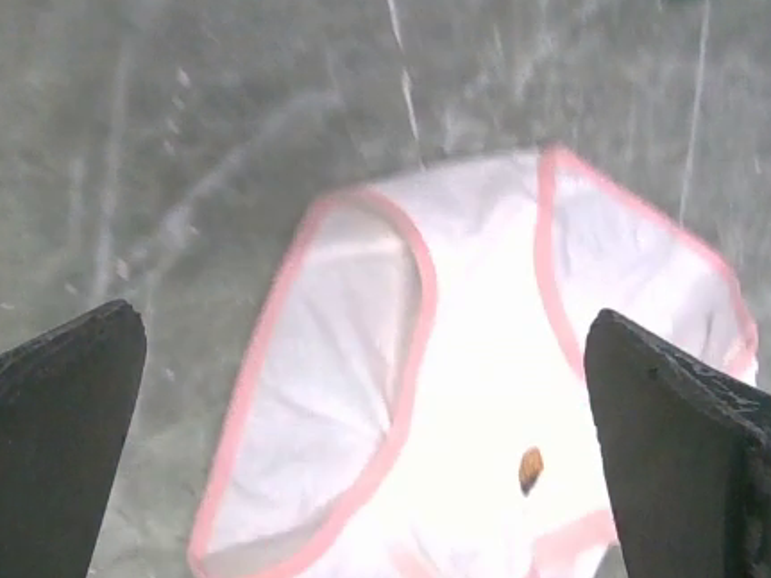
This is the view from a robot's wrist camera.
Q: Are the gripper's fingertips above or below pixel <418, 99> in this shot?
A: Below.
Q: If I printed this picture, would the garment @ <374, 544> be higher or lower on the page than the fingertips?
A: Lower.
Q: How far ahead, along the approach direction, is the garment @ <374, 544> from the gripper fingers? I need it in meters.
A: 0.022 meters.
